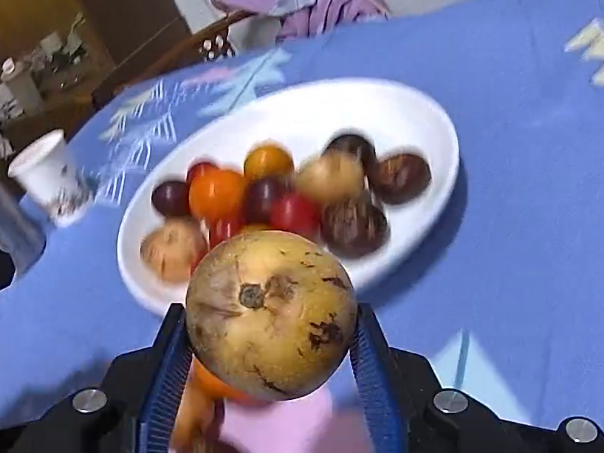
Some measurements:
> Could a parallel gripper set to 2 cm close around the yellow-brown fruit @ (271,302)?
nope
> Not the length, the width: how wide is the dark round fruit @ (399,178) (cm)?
4.1
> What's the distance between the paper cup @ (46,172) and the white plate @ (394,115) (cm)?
33.7
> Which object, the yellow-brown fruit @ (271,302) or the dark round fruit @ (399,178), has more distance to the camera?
dark round fruit
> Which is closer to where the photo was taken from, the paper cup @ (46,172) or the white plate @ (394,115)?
white plate
